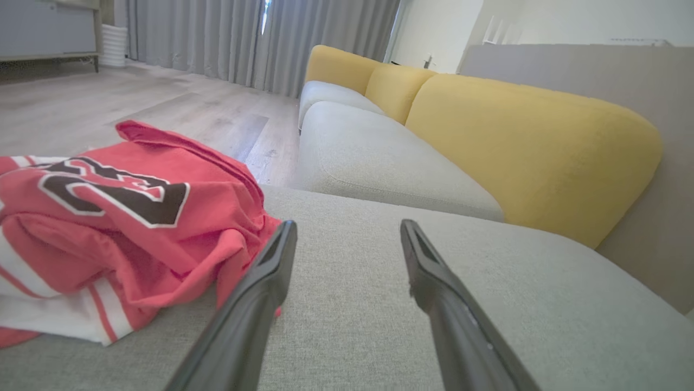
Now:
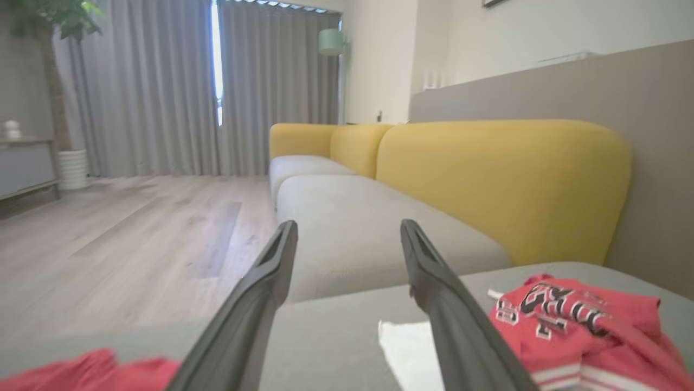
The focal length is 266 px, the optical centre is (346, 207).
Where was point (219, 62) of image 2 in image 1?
out of view
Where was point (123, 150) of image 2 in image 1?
[163, 38]
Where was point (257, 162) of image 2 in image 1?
[291, 82]
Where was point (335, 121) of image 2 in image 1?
[380, 57]
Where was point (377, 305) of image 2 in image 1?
[370, 203]
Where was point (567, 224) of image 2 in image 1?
[570, 202]
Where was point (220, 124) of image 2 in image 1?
[262, 32]
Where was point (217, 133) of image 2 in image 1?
[257, 42]
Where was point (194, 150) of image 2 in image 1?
[232, 55]
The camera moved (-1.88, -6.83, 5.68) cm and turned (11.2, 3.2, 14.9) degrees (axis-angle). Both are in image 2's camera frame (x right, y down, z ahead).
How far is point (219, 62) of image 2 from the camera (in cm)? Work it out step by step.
In image 1: out of view, so can't triangulate
Estimated depth ~ 301.1 cm
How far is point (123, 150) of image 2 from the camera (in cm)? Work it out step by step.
In image 1: (163, 38)
Lens distortion: too large to triangulate
Estimated depth ~ 294.9 cm
